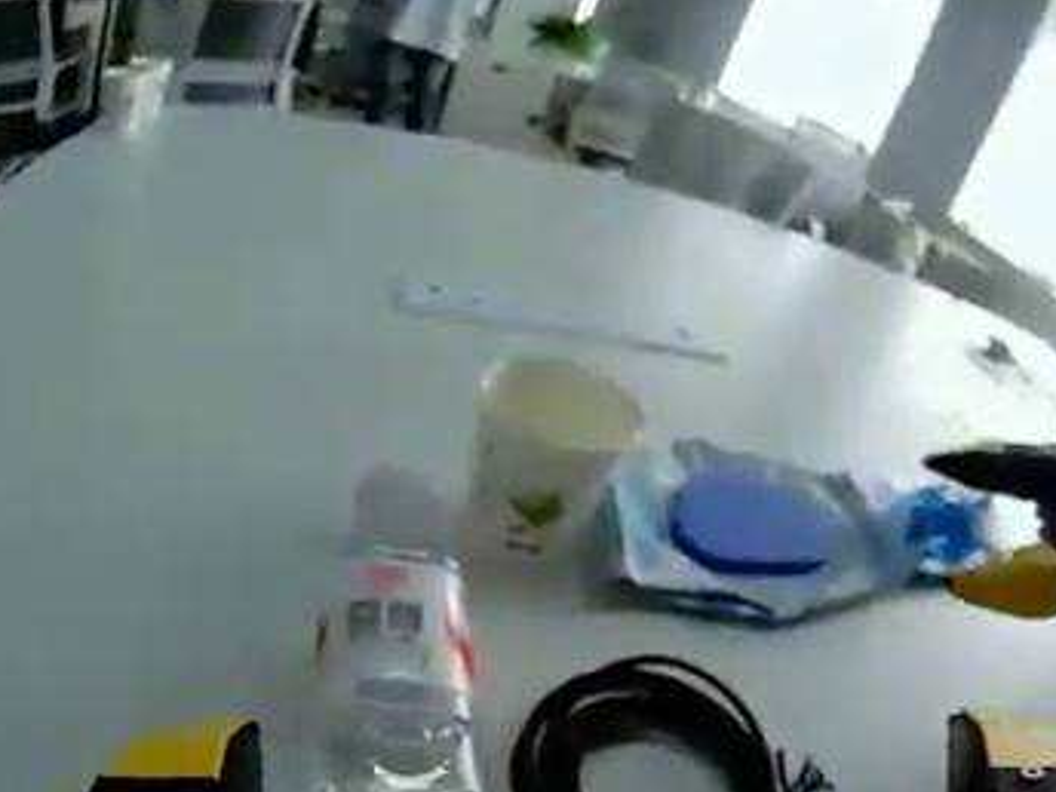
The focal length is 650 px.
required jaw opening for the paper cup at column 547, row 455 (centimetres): 5.8
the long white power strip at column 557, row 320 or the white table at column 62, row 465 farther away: long white power strip
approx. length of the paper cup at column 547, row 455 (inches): 3.5
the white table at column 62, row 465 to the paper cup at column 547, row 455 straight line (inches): 9.5
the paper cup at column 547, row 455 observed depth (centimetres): 25.5
